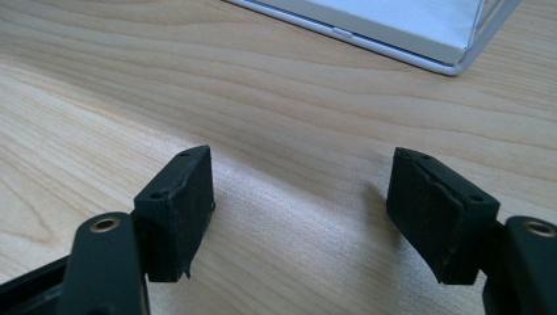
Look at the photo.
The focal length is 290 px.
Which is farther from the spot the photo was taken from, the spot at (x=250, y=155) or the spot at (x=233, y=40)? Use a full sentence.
Comparing the spot at (x=250, y=155) with the spot at (x=233, y=40), the object at greater depth is the spot at (x=233, y=40).
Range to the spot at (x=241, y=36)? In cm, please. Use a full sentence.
Looking through the camera, the spot at (x=241, y=36) is about 15 centimeters away.
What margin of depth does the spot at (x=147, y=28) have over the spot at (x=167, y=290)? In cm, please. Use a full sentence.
Behind the spot at (x=167, y=290), at a greater camera distance, sits the spot at (x=147, y=28), by 6 centimeters.
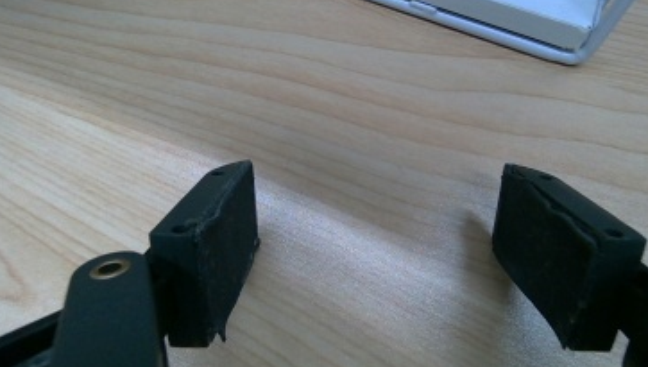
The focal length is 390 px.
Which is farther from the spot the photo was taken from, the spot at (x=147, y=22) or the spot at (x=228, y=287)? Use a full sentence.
Comparing the spot at (x=147, y=22) with the spot at (x=228, y=287), the object at greater depth is the spot at (x=147, y=22).
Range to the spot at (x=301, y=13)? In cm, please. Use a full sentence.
Looking through the camera, the spot at (x=301, y=13) is about 15 centimeters away.
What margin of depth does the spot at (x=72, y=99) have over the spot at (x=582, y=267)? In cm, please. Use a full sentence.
Behind the spot at (x=582, y=267), at a greater camera distance, sits the spot at (x=72, y=99), by 7 centimeters.
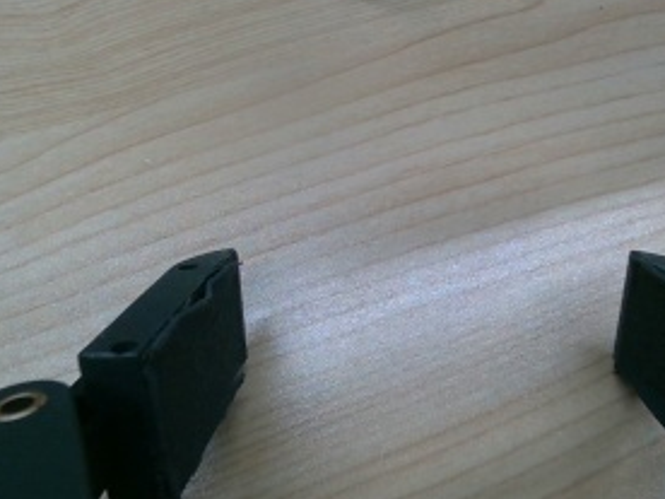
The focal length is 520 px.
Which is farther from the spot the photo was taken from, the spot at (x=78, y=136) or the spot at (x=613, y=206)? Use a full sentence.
Comparing the spot at (x=78, y=136) with the spot at (x=613, y=206), the object at greater depth is the spot at (x=78, y=136).
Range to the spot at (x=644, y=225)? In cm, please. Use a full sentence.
Looking through the camera, the spot at (x=644, y=225) is about 11 centimeters away.
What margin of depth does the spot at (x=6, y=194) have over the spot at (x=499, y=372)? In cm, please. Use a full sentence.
Behind the spot at (x=499, y=372), at a greater camera distance, sits the spot at (x=6, y=194), by 3 centimeters.
